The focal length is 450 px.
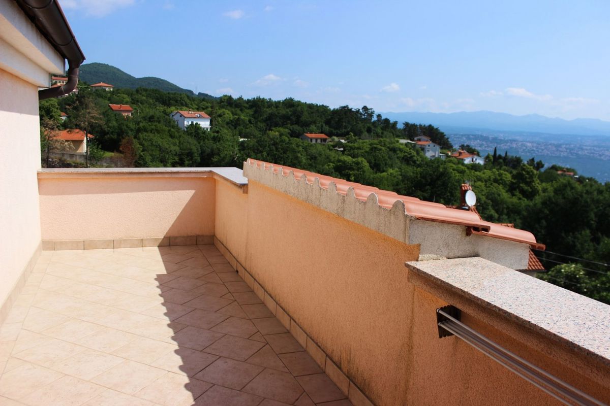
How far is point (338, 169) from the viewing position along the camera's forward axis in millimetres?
69312

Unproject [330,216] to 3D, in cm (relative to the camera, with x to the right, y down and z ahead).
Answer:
(19, 11, 338)

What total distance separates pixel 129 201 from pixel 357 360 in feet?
16.6

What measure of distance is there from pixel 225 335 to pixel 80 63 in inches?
188

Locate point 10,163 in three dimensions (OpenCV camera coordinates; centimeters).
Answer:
(-309, -42, 468)

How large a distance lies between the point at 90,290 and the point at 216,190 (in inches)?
106

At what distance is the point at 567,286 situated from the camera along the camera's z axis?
62.6ft

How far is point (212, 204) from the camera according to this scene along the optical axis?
728 cm

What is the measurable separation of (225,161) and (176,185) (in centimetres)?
5293

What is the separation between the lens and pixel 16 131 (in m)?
4.93

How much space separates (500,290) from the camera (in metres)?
1.82

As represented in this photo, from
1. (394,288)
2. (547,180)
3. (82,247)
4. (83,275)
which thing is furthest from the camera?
(547,180)

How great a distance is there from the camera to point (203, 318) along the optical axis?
4.41 meters

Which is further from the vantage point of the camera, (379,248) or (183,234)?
(183,234)

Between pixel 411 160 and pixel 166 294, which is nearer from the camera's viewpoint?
pixel 166 294

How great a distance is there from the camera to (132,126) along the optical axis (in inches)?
2307

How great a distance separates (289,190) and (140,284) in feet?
8.17

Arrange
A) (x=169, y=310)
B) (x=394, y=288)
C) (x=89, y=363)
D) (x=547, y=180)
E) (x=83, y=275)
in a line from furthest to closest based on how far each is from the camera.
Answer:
(x=547, y=180), (x=83, y=275), (x=169, y=310), (x=89, y=363), (x=394, y=288)

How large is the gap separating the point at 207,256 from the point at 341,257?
12.6ft

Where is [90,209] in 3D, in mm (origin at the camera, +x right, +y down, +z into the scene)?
(-3208, 95, 6672)

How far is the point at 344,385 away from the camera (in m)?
3.12

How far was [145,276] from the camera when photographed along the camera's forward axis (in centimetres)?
562

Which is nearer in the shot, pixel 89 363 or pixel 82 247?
pixel 89 363
